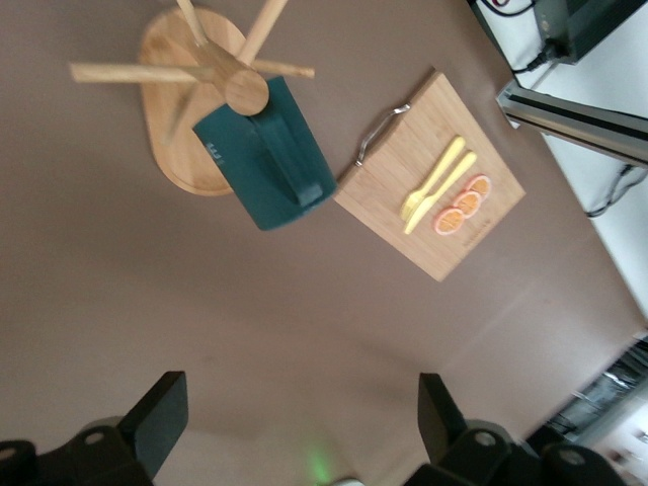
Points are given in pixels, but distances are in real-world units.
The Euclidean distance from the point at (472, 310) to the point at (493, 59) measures 0.546 m.
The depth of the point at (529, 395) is 1.286 m.
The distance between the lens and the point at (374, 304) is 0.777 m.
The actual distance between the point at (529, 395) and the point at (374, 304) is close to 0.854 m.
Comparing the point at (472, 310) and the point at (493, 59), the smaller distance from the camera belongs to the point at (493, 59).
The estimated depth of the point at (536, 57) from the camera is 0.612 m.
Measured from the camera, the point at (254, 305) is 0.668 m away.
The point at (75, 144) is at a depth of 0.450 m.
